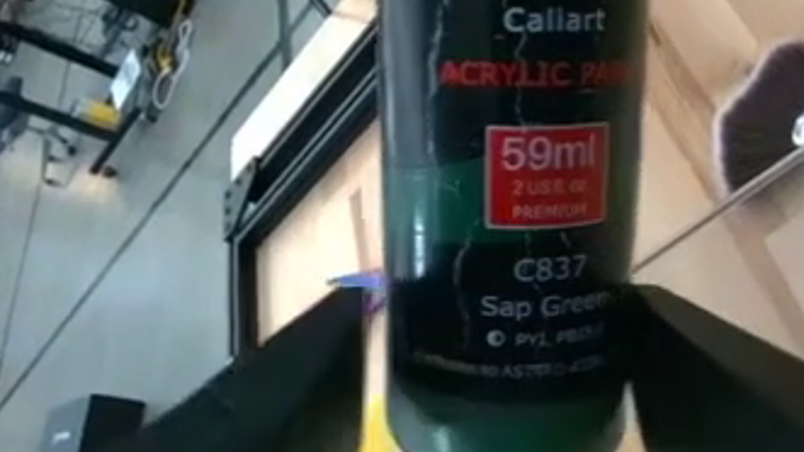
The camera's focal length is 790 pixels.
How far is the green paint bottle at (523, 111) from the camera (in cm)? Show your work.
Real size ≈ 3.0 cm
Edge pixels: (382, 111), (640, 111)
Size in pixels = 640 - 382 = 258 px
Depth = focal length × real size / size in pixels = 790 × 3.0 / 258 = 9.2 cm
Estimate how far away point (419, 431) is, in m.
0.10
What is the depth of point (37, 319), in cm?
482.7
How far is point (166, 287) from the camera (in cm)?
336.5
